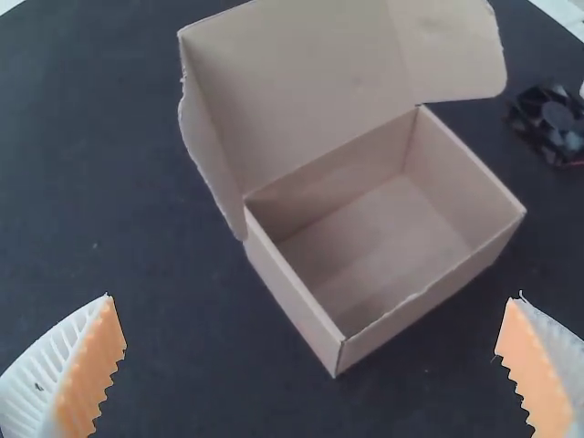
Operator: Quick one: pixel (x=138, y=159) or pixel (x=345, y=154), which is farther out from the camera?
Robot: pixel (x=138, y=159)
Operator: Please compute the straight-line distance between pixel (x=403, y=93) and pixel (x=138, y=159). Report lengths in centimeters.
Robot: 27.1
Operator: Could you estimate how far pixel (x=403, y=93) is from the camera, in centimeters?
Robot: 39.0
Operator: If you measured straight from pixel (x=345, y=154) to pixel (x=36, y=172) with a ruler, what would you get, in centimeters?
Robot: 34.2
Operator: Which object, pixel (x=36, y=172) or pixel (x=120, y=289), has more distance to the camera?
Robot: pixel (x=36, y=172)
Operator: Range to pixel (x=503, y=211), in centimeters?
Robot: 37.1
